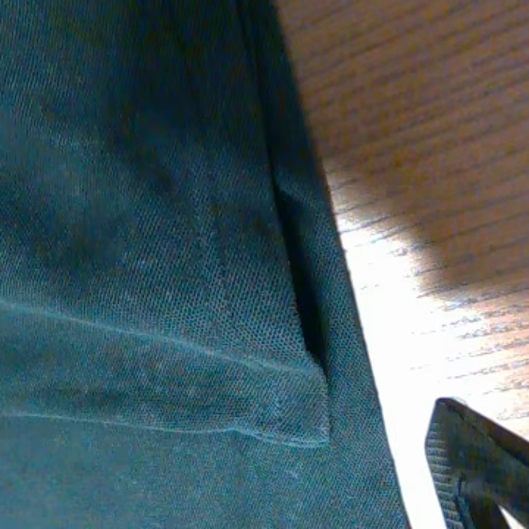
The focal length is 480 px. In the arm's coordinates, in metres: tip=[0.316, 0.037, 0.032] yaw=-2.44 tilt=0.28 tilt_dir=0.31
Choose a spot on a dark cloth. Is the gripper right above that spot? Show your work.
Dark cloth: at (38, 234)
Going straight down, the gripper lands at: (242, 347)
Gap right in the picture ≈ -0.062 m
Gap up in the picture ≈ 0.026 m
Picture right, in the arm's axes = (cos(yaw), sin(yaw)) = (cos(-2.44), sin(-2.44)) = (-0.764, -0.645)
Picture up, in the arm's axes = (-sin(yaw), cos(yaw)) = (0.645, -0.764)
Move = gap right × picture right + gap up × picture up = -0.062 × (-0.764, -0.645) + 0.026 × (0.645, -0.764) = (0.064, 0.020) m
New position = tip + move = (0.316, 0.037) + (0.064, 0.020) = (0.380, 0.057) m
Distance to move = √(0.064² + 0.020²) = 0.067 m
Lined up (within 0.02 m)? 0.067 ≥ 0.02, so no
